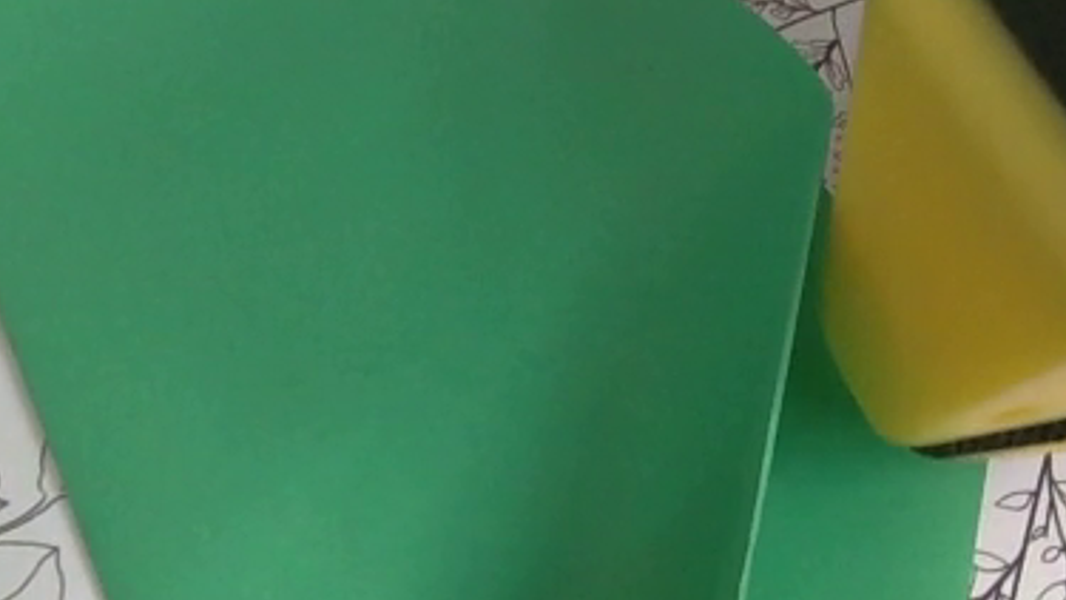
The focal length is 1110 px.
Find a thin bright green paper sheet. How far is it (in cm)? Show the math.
Location: (393, 226)
Opposite edges: (80, 519), (808, 243)
Size in the image = √((808 − 80)² + (519 − 243)²) = 779 px
Real size ≈ 8.8 cm
Distance = focal length × real size ÷ size in the image = 1110 × 8.8 ÷ 779 = 12.5 cm
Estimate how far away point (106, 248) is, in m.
0.116
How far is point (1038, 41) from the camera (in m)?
0.068
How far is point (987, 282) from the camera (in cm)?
7.6
